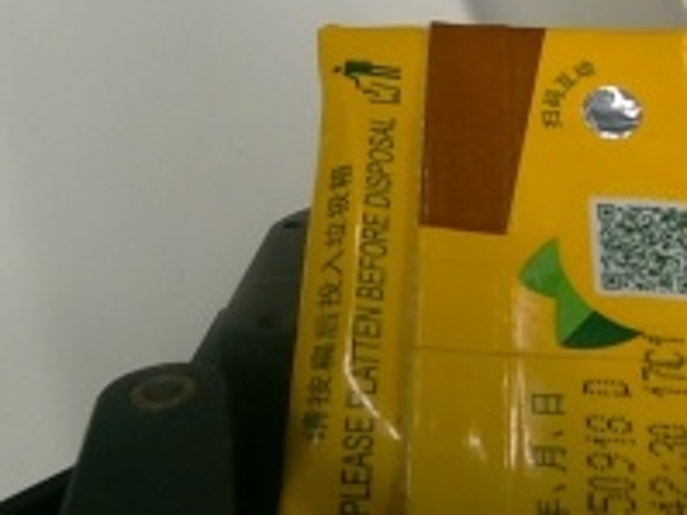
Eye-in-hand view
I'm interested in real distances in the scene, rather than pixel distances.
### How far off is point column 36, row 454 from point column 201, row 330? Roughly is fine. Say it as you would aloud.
five centimetres

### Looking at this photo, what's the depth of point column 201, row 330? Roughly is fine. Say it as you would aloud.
twenty centimetres

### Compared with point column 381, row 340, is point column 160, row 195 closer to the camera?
no

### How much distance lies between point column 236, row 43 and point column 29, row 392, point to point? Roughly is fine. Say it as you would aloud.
ten centimetres

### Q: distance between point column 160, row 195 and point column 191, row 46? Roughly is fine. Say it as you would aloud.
four centimetres

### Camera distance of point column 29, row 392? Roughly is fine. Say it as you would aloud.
twenty centimetres

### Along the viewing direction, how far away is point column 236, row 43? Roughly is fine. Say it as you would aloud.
twenty-one centimetres

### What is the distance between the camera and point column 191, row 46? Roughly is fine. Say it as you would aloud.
twenty-one centimetres

